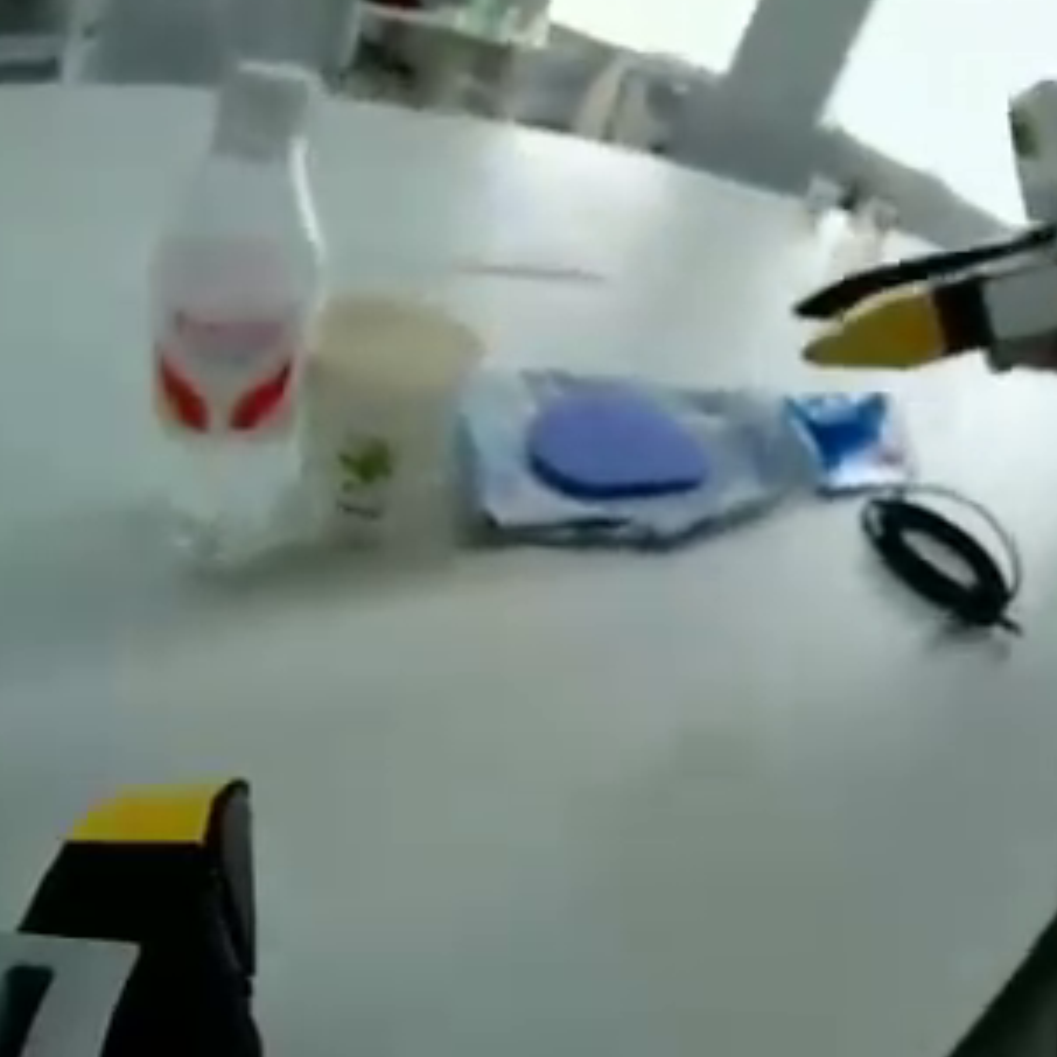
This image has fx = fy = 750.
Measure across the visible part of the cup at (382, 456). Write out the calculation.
Real span ≈ 10.0 cm
Opposite edges: (373, 543), (400, 300)
Apparent span = √((400 - 373)² + (543 - 300)²) = 244 px
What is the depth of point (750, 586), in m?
0.368
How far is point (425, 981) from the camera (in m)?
0.164
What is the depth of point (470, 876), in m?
0.197
